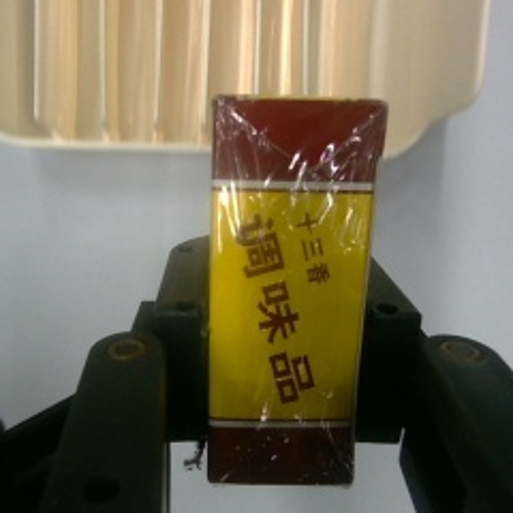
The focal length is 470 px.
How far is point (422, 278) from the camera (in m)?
0.307
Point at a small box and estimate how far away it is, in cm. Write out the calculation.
Location: (291, 289)
Endpoints: (291, 485), (299, 100)
Span in the image = √((299 - 291)² + (485 - 100)²) = 385 px
Physical span ≈ 6.5 cm
Distance = focal length · physical span / span in the image = 470 · 6.5 / 385 = 7.9 cm
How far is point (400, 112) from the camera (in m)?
0.250
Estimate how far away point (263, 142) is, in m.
0.073
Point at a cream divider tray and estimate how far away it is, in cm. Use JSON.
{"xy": [195, 73], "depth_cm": 27.7}
